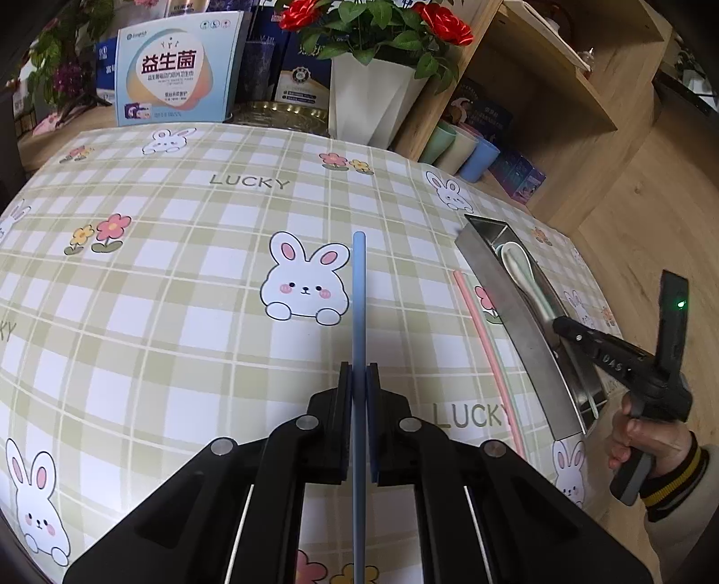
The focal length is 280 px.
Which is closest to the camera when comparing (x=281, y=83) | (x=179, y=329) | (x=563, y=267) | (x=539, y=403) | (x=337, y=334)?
(x=179, y=329)

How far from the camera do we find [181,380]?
146 mm

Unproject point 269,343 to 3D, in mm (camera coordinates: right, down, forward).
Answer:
(-60, 31, 183)

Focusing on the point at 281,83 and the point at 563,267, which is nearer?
the point at 563,267

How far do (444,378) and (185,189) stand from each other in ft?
1.041

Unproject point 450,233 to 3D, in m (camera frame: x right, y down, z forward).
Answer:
(0.123, -0.086, 0.343)

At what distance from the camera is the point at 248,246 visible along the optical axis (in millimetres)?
225

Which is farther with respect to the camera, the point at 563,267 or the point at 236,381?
the point at 563,267

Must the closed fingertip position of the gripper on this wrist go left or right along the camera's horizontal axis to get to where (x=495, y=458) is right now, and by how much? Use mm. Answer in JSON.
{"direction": "right", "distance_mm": 39}

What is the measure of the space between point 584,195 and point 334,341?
0.721 m

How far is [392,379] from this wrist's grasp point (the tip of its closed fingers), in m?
0.075

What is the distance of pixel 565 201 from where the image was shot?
51.5 cm

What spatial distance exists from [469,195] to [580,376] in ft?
1.181

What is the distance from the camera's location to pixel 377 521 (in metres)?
0.133

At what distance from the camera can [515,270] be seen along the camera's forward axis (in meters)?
0.310

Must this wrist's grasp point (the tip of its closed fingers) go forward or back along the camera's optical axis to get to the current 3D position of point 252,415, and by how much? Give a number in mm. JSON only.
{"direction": "forward", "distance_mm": 21}

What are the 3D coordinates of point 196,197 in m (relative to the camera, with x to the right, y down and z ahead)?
(-0.168, -0.105, 0.239)

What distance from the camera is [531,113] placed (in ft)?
1.886

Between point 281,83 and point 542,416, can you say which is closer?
point 542,416

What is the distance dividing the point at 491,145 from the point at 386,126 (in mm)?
289

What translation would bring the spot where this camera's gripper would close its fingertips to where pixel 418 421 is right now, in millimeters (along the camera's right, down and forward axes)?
(20, 4, -50)

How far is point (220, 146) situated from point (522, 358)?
1.508 feet

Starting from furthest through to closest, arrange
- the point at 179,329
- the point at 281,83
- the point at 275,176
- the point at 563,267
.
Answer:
the point at 281,83, the point at 563,267, the point at 275,176, the point at 179,329

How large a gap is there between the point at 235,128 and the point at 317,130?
18.2cm

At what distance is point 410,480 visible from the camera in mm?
67

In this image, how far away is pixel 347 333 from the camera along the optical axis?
0.208 meters

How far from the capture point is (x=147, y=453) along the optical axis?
4.35 inches
